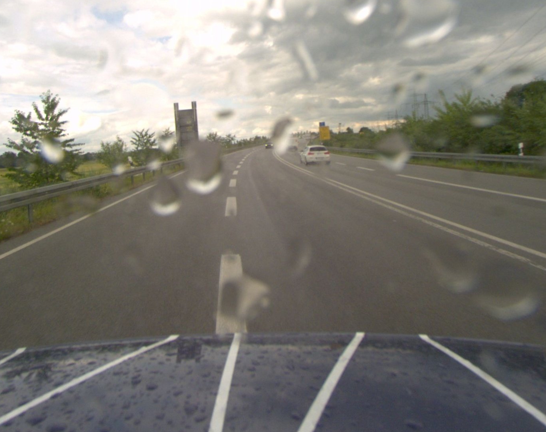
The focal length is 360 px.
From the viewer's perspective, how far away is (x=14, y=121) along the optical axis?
17487 mm

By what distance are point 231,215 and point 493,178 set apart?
1233cm

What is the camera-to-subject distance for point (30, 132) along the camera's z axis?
62.5 ft

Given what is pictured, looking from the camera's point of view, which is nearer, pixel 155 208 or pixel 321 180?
pixel 155 208

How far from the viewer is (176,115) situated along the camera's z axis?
4257 centimetres

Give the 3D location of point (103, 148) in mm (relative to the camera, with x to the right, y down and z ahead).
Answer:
(-14376, -5587, 28711)

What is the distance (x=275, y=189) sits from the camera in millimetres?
13617

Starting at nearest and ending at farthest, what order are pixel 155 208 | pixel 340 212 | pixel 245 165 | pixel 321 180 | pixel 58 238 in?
pixel 58 238 < pixel 340 212 < pixel 155 208 < pixel 321 180 < pixel 245 165

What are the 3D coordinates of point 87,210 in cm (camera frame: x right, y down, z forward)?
(-519, -15, 972)

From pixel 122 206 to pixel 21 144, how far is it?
13.0m

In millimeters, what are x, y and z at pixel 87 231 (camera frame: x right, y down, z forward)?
(-3853, 320, 7271)

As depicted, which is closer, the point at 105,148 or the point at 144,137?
the point at 105,148

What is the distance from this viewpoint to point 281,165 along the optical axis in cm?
2708

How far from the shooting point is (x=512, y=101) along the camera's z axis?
2394 cm

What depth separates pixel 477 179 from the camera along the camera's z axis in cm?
1568

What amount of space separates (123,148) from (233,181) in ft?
55.0

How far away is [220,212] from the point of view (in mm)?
9256

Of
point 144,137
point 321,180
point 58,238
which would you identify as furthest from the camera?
point 144,137

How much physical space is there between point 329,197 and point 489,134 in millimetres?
19279

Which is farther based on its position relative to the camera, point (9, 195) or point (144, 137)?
point (144, 137)

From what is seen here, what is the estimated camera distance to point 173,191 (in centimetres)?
1353

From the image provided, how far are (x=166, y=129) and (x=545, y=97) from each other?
40031 mm

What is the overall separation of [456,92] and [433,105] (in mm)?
4102
